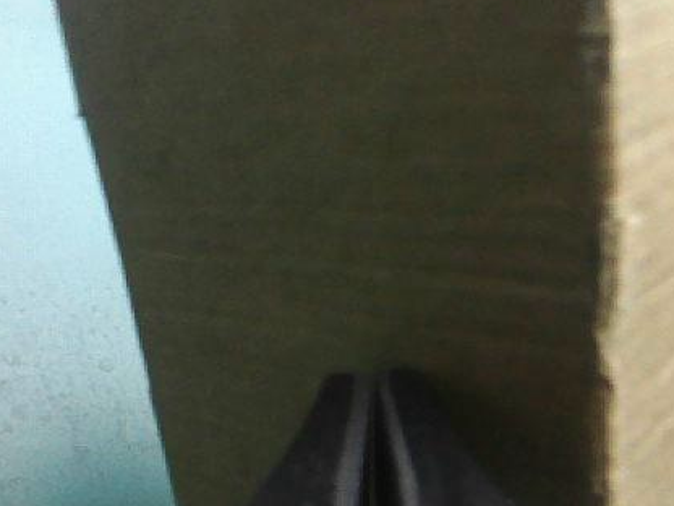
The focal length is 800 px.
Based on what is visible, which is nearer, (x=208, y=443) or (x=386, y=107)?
(x=386, y=107)

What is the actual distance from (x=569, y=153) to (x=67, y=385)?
39.0 cm

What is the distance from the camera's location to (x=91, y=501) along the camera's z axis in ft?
1.336

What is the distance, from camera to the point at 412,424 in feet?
0.322

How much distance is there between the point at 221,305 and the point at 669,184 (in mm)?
79

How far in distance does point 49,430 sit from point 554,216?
377mm

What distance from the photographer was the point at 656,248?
0.335 ft

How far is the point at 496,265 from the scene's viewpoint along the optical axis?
104mm

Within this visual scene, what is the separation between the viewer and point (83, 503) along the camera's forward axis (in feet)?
1.328

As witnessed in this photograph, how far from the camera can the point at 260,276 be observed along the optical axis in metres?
0.136

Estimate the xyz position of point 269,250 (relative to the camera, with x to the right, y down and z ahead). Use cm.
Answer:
(-1.1, 0.0, 13.2)

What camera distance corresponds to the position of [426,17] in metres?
0.100

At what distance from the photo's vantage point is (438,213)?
0.108 m

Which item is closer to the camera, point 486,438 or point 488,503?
point 488,503

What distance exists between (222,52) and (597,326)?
7.0 cm

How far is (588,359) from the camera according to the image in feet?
0.327

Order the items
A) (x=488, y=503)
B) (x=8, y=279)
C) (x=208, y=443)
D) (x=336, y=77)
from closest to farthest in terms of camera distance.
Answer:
(x=488, y=503), (x=336, y=77), (x=208, y=443), (x=8, y=279)

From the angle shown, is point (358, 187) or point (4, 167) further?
point (4, 167)

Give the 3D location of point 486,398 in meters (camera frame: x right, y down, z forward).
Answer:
(0.021, 0.020, 0.112)

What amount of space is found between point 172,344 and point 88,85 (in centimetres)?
5.2

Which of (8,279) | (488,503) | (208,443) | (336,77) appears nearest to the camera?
(488,503)

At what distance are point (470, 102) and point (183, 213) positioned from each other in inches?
2.52

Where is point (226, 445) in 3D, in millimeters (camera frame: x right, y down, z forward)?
(-21, 37, 158)
